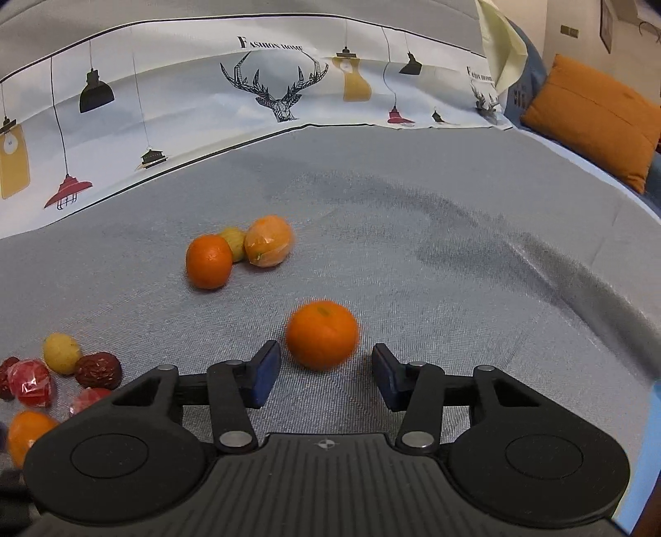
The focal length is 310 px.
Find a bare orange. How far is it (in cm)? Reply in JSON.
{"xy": [322, 335], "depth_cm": 13.2}
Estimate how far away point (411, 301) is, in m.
0.191
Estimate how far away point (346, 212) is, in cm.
26.5
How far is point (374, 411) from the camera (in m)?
0.137
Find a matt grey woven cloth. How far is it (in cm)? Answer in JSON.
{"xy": [413, 256], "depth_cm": 22.4}
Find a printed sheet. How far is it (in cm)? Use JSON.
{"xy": [206, 103], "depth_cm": 40.4}
